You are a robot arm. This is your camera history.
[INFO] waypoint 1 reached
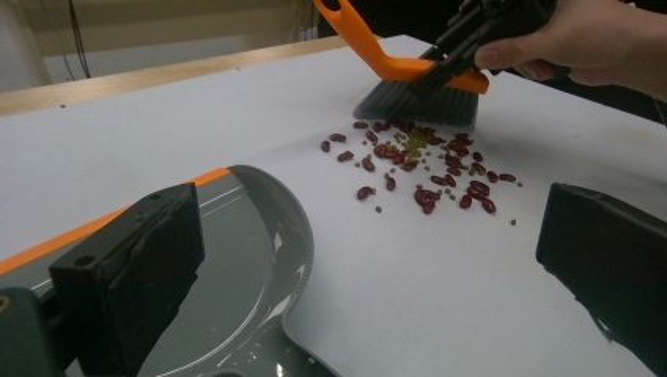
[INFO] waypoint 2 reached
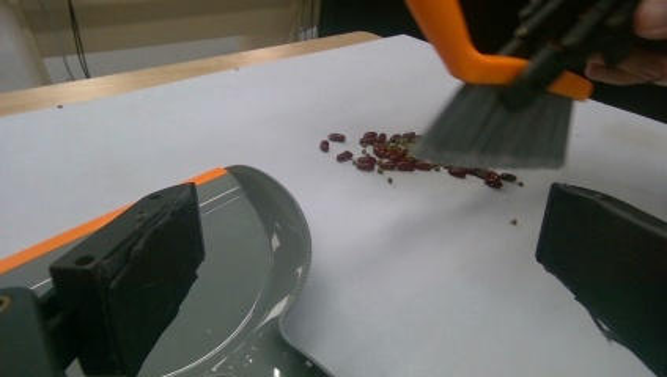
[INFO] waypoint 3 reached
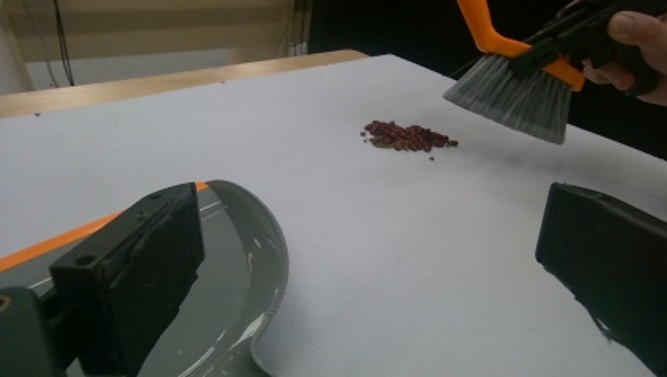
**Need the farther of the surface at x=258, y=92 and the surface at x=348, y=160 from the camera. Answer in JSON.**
{"answer": "surface at x=258, y=92"}

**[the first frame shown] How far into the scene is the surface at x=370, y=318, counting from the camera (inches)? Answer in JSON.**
{"answer_in": 7.6}

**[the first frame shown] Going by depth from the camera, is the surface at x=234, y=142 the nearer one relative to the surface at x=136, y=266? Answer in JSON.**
{"answer": false}

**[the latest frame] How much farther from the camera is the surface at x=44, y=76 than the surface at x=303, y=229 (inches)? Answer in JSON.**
{"answer_in": 37.7}

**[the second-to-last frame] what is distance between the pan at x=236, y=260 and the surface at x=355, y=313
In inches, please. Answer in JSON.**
{"answer_in": 3.1}

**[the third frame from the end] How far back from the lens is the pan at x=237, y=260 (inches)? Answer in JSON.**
{"answer_in": 8.4}

